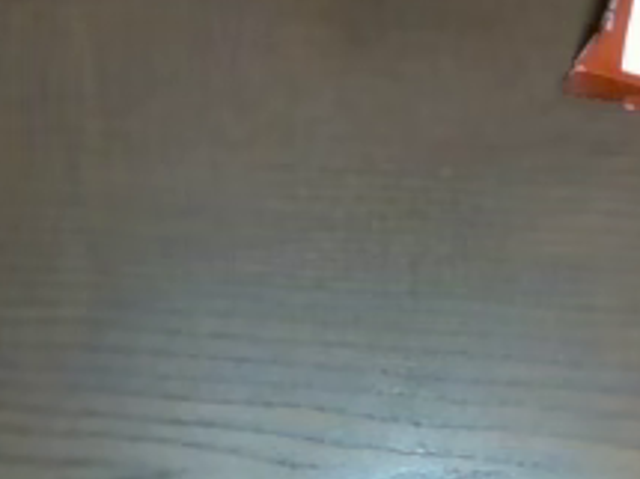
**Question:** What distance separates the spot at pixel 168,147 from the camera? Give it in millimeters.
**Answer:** 315

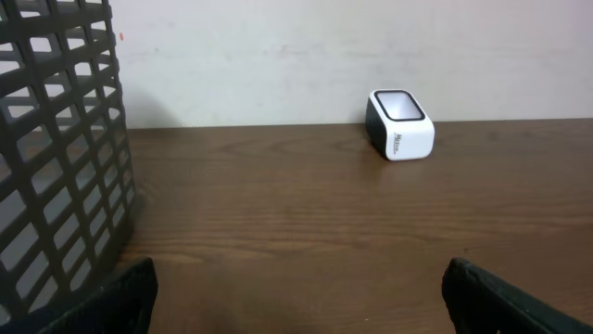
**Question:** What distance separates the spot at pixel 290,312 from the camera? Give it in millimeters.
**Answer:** 271

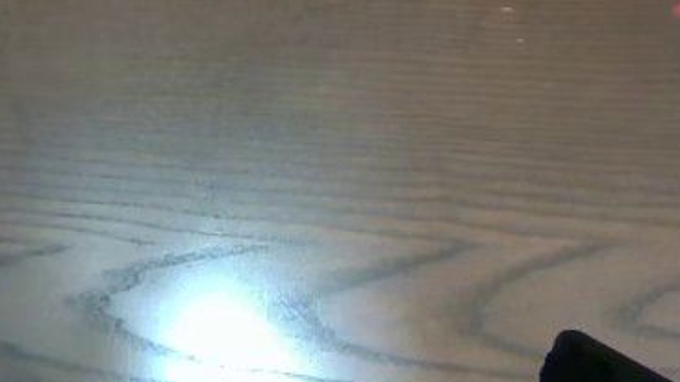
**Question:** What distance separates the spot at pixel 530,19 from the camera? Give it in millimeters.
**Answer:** 328

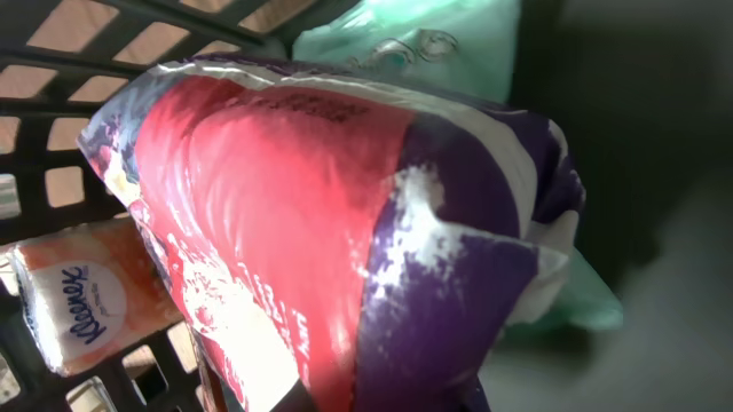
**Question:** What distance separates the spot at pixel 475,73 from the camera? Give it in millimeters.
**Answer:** 119

